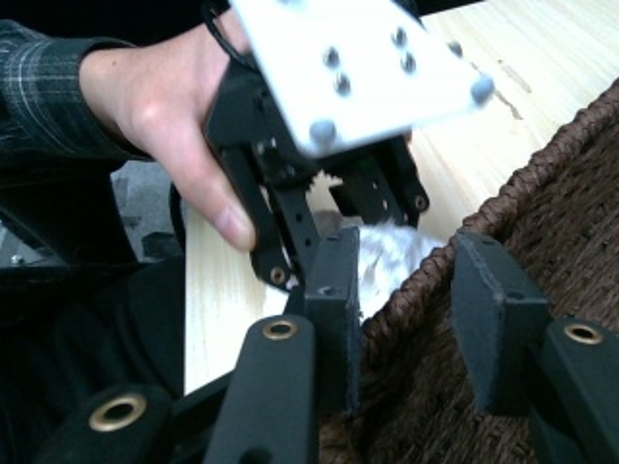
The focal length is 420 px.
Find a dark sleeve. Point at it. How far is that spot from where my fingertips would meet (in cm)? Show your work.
Where the fingertips would meet: pixel (398, 264), depth: about 11.2 cm
Dark sleeve: pixel (22, 111), depth: about 22.0 cm
Forward = object depth - fingertip depth = 22.0 - 11.2 = 10.8 cm
Right of the fingertips: about -19.0 cm
Down from the fingertips: about -7.3 cm
Straight-line distance = sqrt(forward^2 + right^2 + down^2) = sqrt(10.8^2 + (-19.0)^2 + (-7.3)^2) = 23.0 cm
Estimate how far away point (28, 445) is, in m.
0.239
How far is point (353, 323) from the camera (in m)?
0.078
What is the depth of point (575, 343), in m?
0.066
